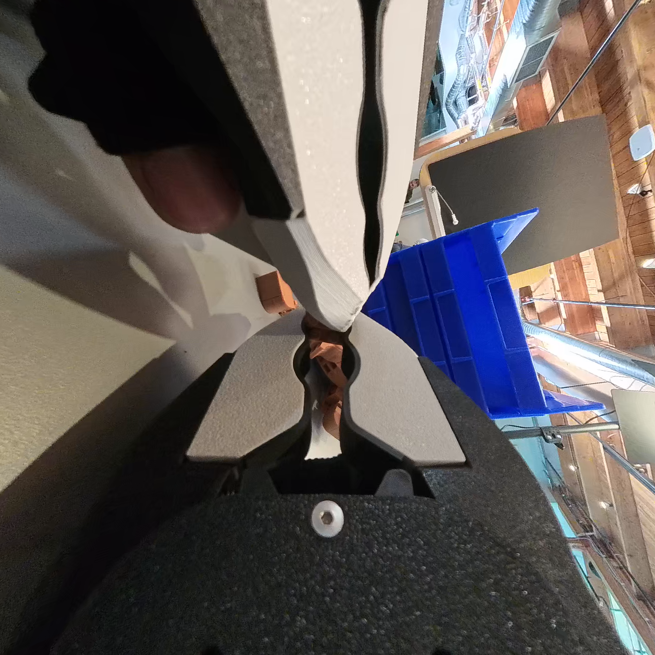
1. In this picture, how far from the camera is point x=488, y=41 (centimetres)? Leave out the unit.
485
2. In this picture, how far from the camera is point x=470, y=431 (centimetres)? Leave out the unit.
7
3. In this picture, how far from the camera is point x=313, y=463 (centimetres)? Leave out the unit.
15
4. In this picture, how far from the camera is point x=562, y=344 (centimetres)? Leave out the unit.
416
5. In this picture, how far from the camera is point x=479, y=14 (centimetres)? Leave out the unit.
486
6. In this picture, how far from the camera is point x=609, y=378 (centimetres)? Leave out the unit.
342
